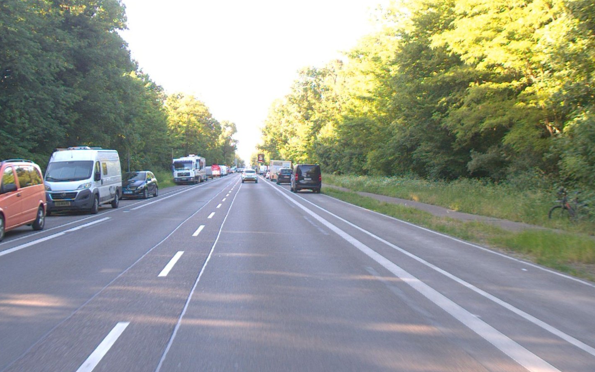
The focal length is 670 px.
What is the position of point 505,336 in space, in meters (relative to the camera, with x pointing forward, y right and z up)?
(6.50, 1.97, -1.36)

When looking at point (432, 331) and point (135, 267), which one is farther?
point (135, 267)

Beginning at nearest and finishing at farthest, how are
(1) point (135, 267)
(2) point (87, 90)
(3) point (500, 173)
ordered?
(1) point (135, 267), (3) point (500, 173), (2) point (87, 90)

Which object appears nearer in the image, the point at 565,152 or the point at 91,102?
the point at 565,152

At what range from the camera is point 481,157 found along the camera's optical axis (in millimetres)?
31262

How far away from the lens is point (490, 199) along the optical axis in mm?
27141

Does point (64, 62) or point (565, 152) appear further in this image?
point (64, 62)

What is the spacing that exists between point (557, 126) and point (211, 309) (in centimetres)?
2393

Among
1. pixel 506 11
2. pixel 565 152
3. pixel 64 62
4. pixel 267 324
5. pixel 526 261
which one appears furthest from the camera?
pixel 64 62

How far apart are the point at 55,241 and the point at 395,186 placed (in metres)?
30.7

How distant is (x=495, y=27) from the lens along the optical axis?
88.5 ft

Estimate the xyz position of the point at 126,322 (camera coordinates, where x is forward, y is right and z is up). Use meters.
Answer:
(6.66, -1.71, -1.30)

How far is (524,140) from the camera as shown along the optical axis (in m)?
24.8

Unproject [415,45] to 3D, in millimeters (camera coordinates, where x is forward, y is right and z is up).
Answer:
(35268, 6177, 7030)

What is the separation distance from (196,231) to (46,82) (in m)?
25.1

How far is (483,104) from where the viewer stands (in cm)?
2907

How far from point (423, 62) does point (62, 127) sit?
852 inches

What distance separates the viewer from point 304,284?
8.98 metres

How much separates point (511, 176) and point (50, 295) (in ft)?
81.4

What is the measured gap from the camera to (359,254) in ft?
40.5

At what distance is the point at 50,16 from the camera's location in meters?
46.2

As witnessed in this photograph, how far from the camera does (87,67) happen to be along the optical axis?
47598 mm

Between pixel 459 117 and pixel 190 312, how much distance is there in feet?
80.5
